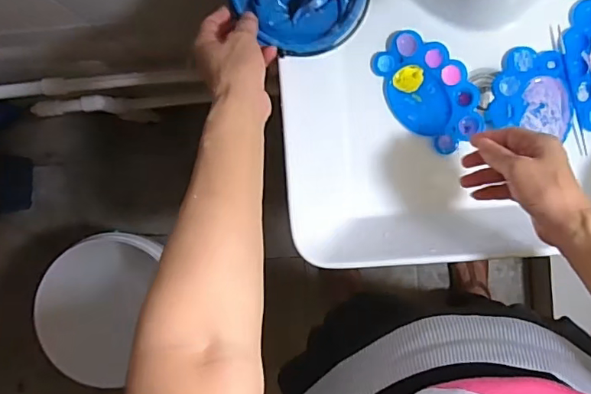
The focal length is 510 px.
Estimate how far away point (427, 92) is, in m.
0.615
